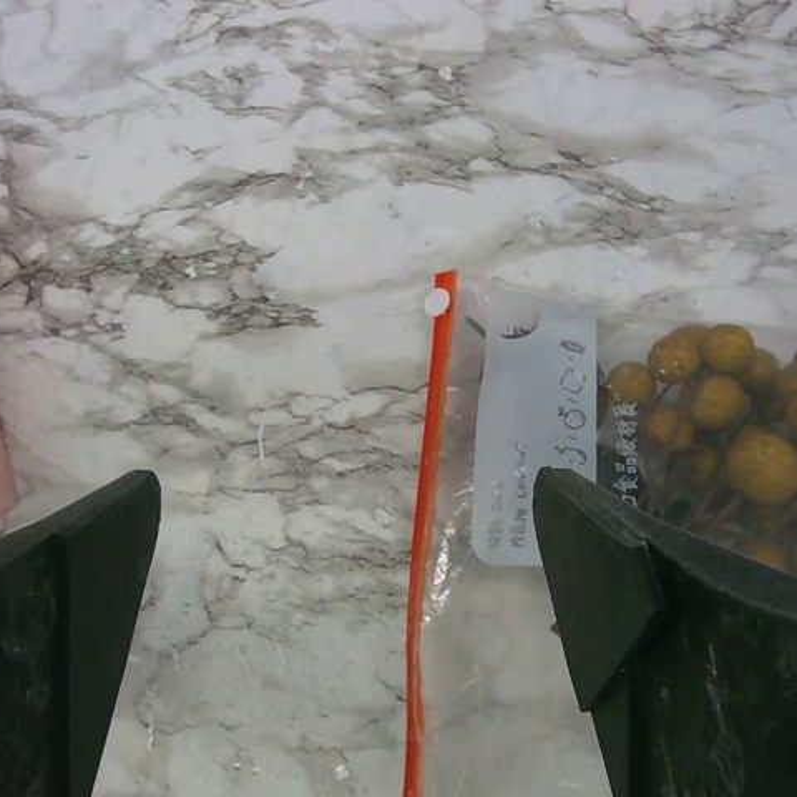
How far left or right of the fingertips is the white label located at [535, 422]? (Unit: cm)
7.9 right
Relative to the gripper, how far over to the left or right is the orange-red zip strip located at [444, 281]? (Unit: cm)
4.7 right
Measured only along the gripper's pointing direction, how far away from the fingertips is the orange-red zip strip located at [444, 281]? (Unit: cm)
19.2
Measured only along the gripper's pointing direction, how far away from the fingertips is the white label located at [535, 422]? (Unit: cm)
9.5
